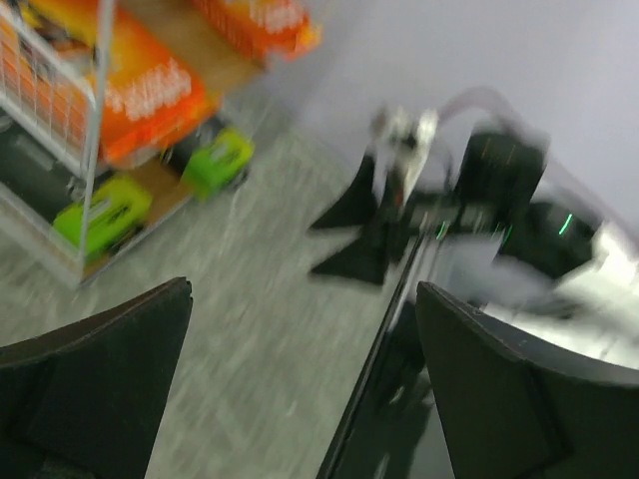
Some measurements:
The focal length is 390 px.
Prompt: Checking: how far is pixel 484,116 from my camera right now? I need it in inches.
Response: 25.1

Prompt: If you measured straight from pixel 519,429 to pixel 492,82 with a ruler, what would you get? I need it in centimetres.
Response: 63.9

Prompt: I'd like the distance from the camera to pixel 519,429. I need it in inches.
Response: 2.9

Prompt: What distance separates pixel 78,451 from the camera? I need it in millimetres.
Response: 81

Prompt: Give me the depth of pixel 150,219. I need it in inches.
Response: 20.3

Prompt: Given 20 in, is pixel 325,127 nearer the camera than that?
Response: nope

